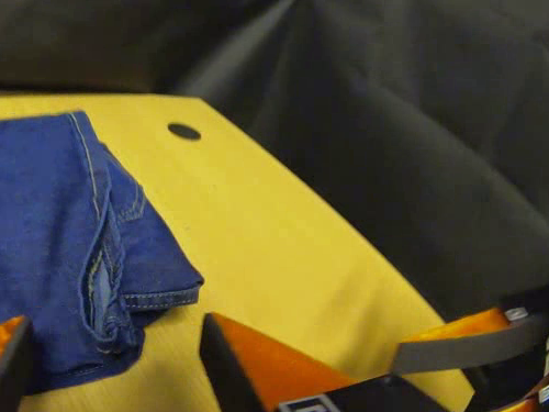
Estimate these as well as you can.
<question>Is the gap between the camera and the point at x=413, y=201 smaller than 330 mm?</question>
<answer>No.</answer>
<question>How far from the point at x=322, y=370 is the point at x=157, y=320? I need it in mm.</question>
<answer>129 mm.</answer>
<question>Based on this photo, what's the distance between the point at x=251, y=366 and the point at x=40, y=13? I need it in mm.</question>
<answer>463 mm.</answer>
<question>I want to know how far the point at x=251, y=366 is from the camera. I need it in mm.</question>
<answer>113 mm.</answer>
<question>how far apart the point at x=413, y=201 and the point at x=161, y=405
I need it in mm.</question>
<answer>567 mm.</answer>
